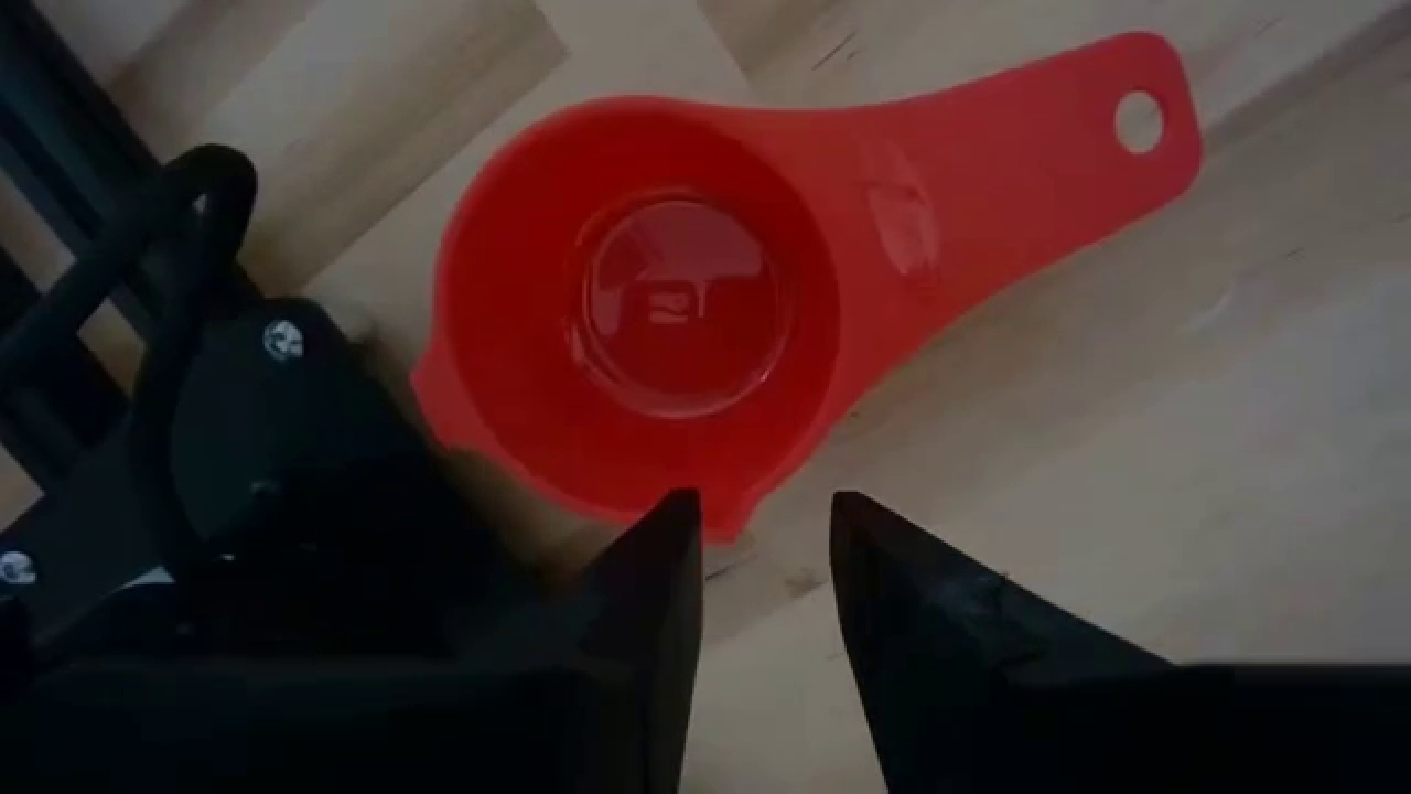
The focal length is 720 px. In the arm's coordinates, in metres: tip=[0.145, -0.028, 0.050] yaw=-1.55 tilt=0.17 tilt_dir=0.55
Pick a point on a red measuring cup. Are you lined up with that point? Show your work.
Red measuring cup: pixel (708, 254)
Going straight down, the gripper lands at: (776, 489)
Error right in the picture ~ -0.016 m
Error up in the picture ~ 0.041 m
Picture right, in the arm's axes = (cos(yaw), sin(yaw)) = (cos(-1.55), sin(-1.55)) = (0.021, -1.000)
Picture up, in the arm's axes = (-sin(yaw), cos(yaw)) = (1.000, 0.021)
Move = error right * picture right + error up * picture up = -0.016 * (0.021, -1.000) + 0.041 * (1.000, 0.021) = (0.041, 0.017) m
New position = tip + move = (0.145, -0.028) + (0.041, 0.017) = (0.186, -0.011) m
Distance to move = sqrt(0.041**2 + 0.017**2) = 0.044 m
Lined up (within 0.02 m)? 0.044 >= 0.02, so no
